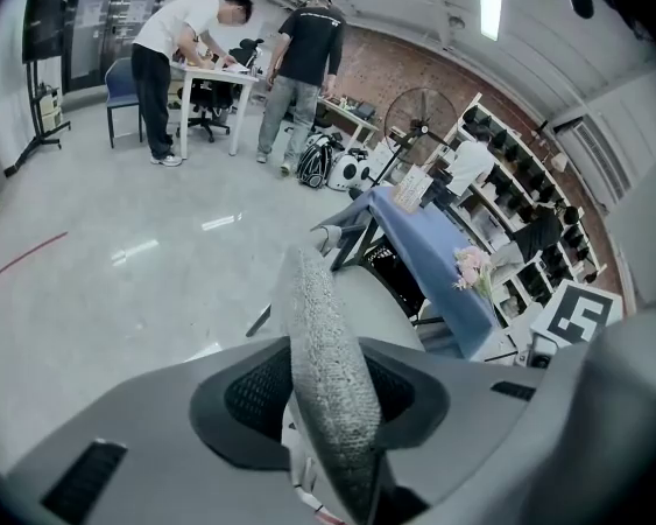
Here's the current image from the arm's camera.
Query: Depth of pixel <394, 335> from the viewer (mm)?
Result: Pixel <394, 335> sits about 509 millimeters away.
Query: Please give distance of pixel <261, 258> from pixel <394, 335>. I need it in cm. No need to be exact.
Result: Close to 77 centimeters.
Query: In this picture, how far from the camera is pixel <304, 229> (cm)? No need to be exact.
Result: 127 centimeters.
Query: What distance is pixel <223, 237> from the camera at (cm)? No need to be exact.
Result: 90 centimeters or so.
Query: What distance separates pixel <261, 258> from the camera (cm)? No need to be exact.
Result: Its depth is about 95 centimeters.
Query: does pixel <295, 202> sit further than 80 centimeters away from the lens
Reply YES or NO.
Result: YES
